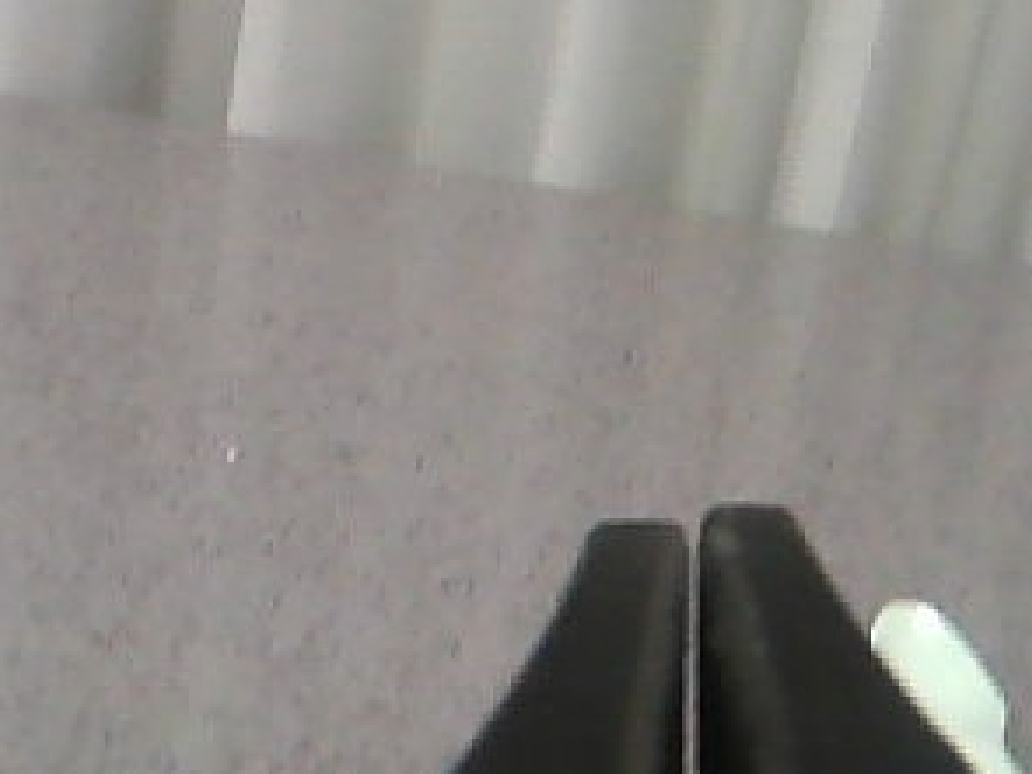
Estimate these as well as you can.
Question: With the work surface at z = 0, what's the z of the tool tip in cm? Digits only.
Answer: 17.3

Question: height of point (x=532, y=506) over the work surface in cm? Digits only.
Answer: 0.0

